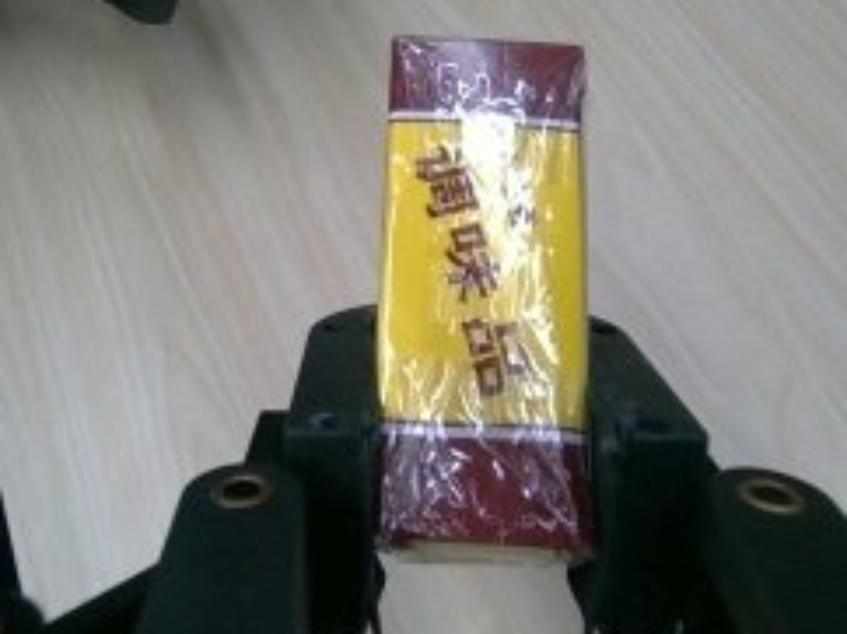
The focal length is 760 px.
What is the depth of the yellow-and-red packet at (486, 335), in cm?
9.1
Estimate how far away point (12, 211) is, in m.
0.312
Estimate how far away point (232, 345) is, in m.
0.274
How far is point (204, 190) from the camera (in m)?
0.307
